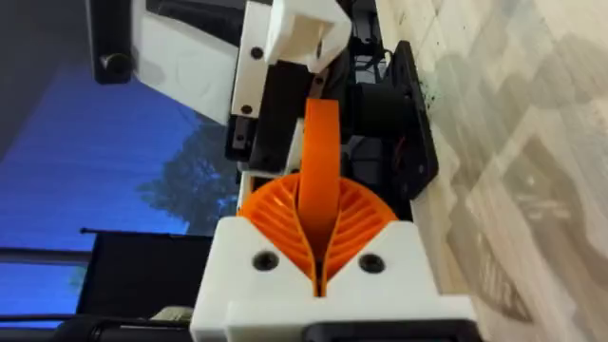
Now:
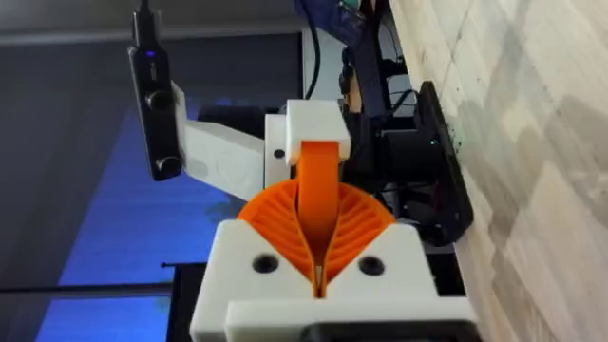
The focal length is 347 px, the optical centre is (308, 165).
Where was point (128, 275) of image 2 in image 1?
[40, 238]
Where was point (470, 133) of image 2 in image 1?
[446, 86]
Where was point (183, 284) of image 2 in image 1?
[103, 253]
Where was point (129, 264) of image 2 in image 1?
[43, 227]
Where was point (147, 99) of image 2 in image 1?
out of view
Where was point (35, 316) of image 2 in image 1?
out of view
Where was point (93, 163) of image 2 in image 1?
[12, 110]
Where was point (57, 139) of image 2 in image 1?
out of view
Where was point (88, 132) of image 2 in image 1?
[10, 74]
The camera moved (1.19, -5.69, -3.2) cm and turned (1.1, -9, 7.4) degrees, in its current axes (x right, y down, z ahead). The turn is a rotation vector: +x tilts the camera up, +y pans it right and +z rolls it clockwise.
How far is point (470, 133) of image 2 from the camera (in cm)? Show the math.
Match in image 1: (446, 86)
Lens distortion: small
Corrected for the turn = (446, 86) rotated by (-1.1, 9, -7.4) degrees = (501, 65)
Disparity in y = 65 - 133 = -68 px
Pixels from centre = 65 - 165 = -100 px
Depth = (focal length * move down - pixels from centre * move ahead) / disparity = (347 * (-5.69) - (-100) * (-3.2)) / (-68) = (-1974.43 - 320) / (-68) = -2294.43 / (-68) = 33.7 cm
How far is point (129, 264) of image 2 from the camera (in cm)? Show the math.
Match in image 1: (43, 227)
Lens distortion: small
Corrected for the turn = (43, 227) rotated by (-1.1, 9, -7.4) degrees = (129, 255)
Disparity in y = 255 - 264 = -9 px, too small to triangulate
Depth by eye ≈ 170.9 cm
